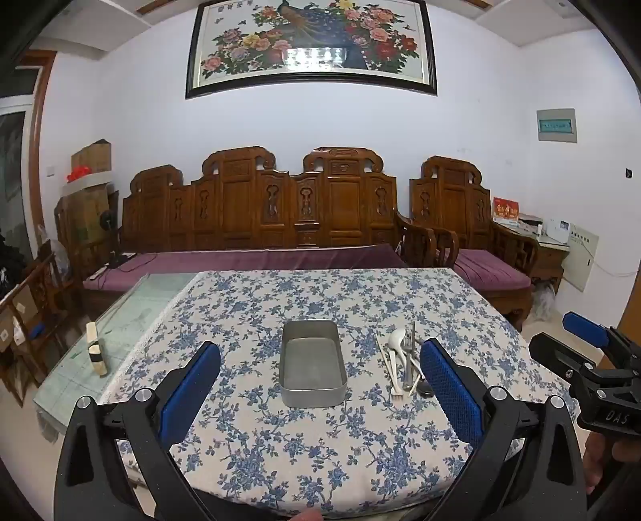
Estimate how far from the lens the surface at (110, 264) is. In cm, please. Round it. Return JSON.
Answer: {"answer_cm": 131}
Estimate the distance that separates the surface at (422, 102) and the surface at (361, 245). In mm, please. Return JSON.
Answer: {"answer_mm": 1149}
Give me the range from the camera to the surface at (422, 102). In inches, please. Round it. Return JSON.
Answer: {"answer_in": 52}
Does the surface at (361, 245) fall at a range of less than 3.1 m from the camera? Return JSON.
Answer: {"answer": true}
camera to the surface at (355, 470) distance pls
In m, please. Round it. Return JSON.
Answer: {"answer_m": 0.28}
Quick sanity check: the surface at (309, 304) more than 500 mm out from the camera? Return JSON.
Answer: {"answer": true}
